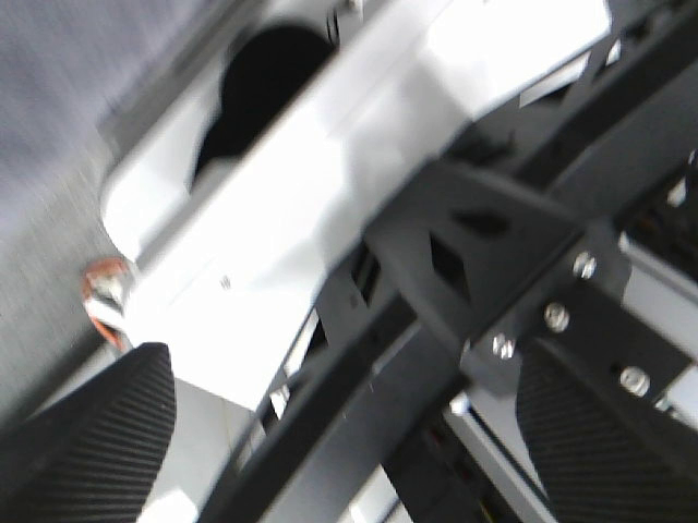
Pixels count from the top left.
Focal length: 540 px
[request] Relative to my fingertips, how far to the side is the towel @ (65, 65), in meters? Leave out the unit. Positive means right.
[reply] -0.081
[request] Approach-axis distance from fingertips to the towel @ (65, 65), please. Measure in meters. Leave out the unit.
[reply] 0.065
